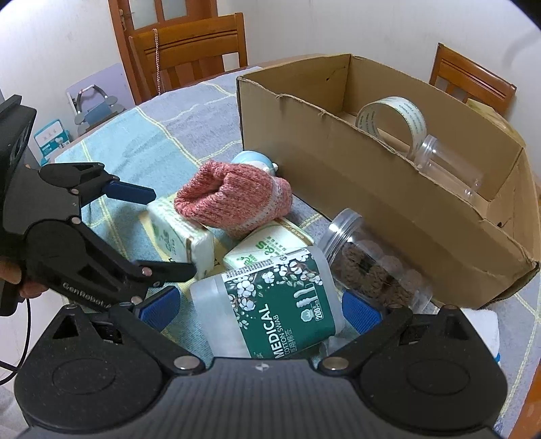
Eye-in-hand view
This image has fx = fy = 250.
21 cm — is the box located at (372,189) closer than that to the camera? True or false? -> True.
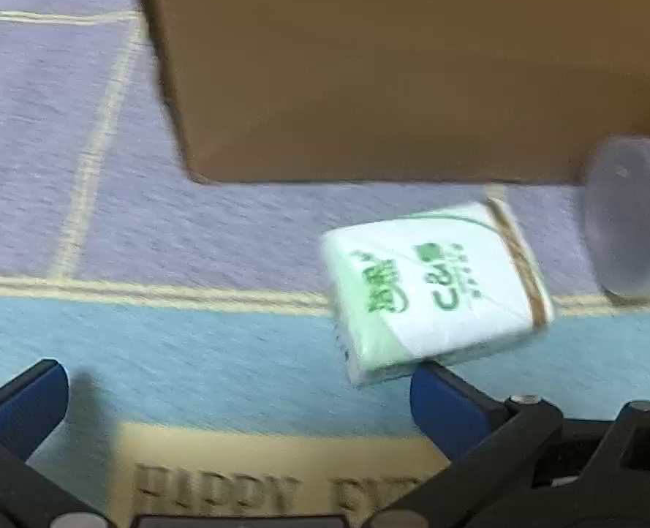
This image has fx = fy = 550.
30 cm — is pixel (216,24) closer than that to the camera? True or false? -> True.
